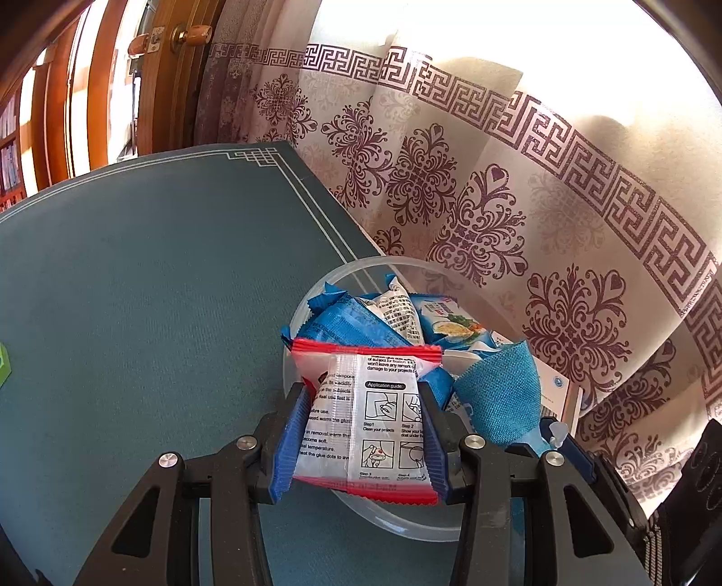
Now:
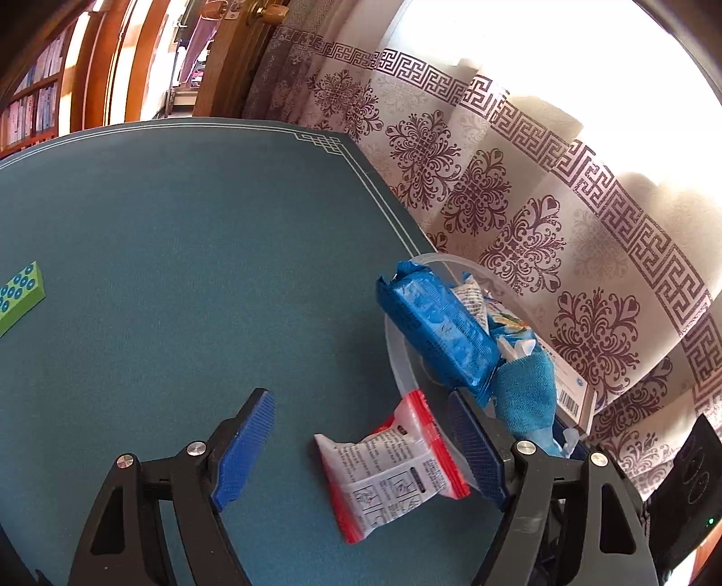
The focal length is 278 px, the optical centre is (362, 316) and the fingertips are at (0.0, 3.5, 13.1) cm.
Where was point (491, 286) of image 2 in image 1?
[446, 282]
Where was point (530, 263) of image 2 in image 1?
[487, 247]
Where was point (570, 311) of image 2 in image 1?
[543, 296]
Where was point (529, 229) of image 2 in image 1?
[477, 209]
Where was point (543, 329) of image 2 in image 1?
[513, 321]
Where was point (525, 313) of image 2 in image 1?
[490, 305]
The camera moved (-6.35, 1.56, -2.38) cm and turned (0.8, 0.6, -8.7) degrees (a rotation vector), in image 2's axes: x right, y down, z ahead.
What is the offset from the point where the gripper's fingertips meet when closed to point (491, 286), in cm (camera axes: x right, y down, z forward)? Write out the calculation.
In image 1: (446, 282)
Lens distortion: too large to triangulate
Estimated depth ~ 29.2 cm
Right of the camera ~ 14.6 cm
Down from the camera ~ -3.4 cm
Offset = (right, down, depth) - fingertips = (14.6, -3.4, 29.2) - (0.0, 3.5, 13.1) = (14.6, -6.9, 16.1) cm
Between the fingers? no
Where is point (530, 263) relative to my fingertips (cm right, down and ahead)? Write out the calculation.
In image 1: (487, 247)
Lens distortion: too large to triangulate
Estimated depth ~ 26.7 cm
Right of the camera ~ 18.9 cm
Down from the camera ~ -6.0 cm
Offset = (right, down, depth) - fingertips = (18.9, -6.0, 26.7) - (0.0, 3.5, 13.1) = (18.9, -9.5, 13.6) cm
Between the fingers? no
